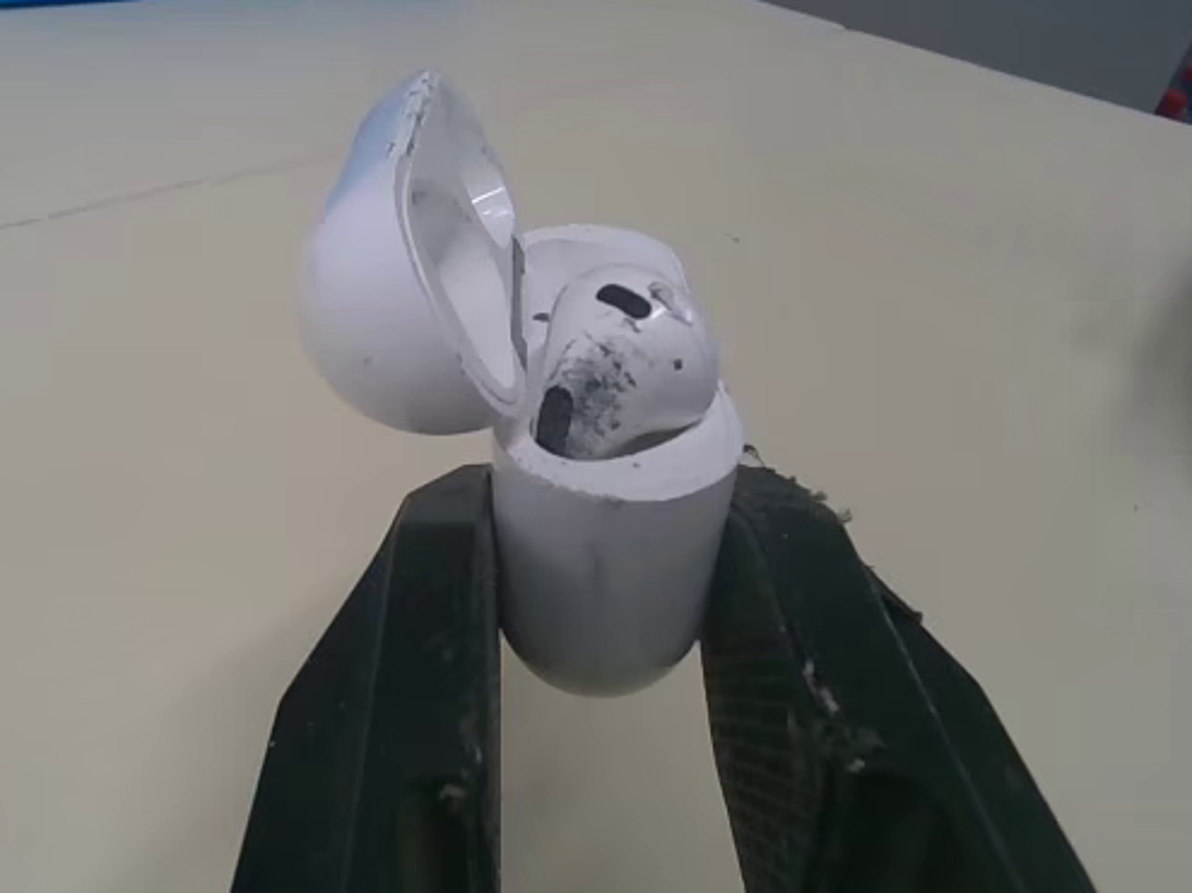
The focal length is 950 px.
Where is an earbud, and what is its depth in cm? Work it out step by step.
Location: (627, 374)
Edge pixels: (537, 365), (715, 357)
Apparent size = sqrt((715 - 537)^2 + (365 - 357)^2) = 178 px
Real size ≈ 1.4 cm
Depth = focal length * real size / apparent size = 950 * 1.4 / 178 = 7.5 cm
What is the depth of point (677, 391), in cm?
7.3
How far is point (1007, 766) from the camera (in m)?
0.062
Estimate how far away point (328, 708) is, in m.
0.064
